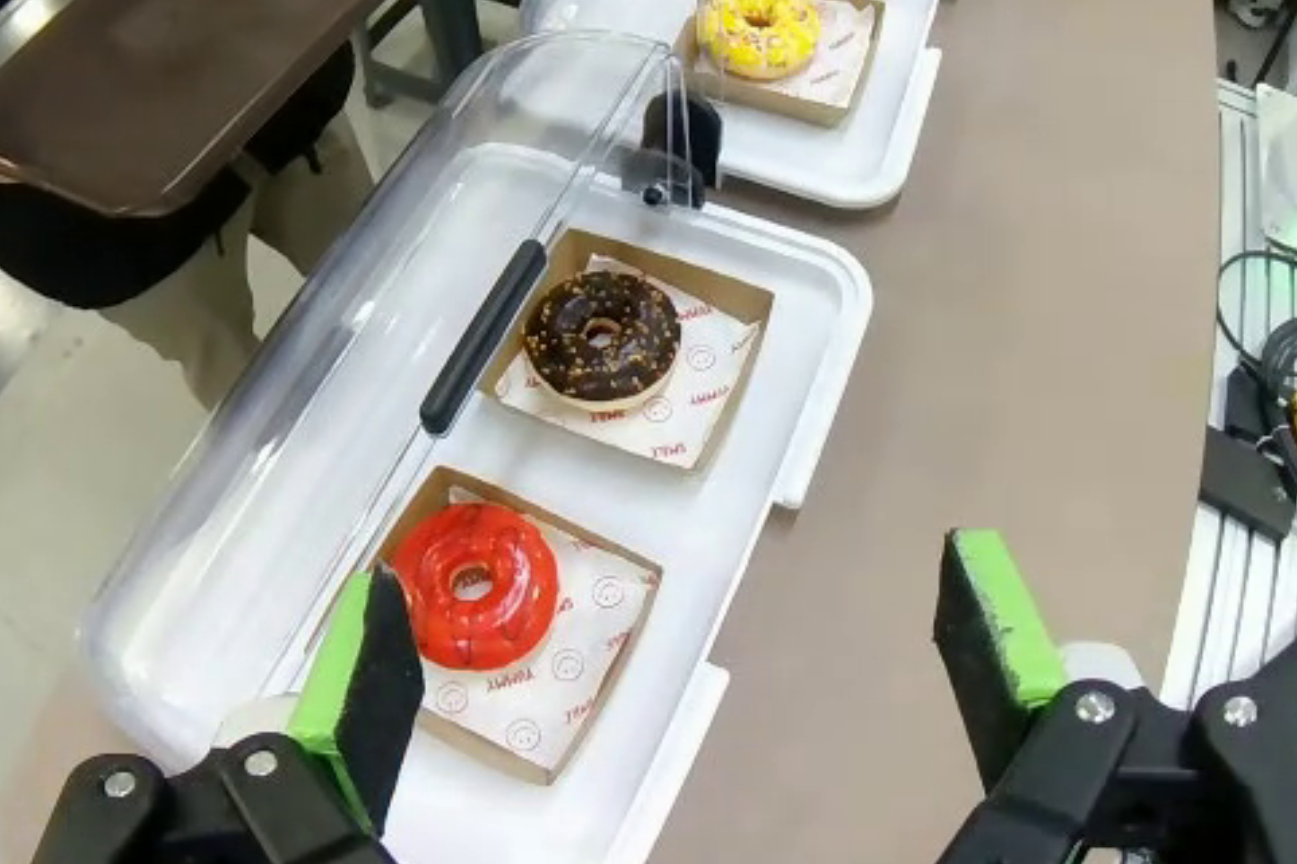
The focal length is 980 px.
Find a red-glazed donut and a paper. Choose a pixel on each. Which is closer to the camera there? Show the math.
Red-glazed donut: pixel (466, 545), depth ≈ 51.3 cm
Paper: pixel (671, 429), depth ≈ 56.9 cm
Depths: 51.3 < 56.9
Closer: red-glazed donut
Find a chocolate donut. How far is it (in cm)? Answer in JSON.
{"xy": [604, 329], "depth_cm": 60.4}
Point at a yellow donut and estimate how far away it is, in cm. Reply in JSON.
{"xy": [765, 28], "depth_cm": 79.0}
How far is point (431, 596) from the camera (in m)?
0.496
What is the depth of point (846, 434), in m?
0.588
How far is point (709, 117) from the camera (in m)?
0.658
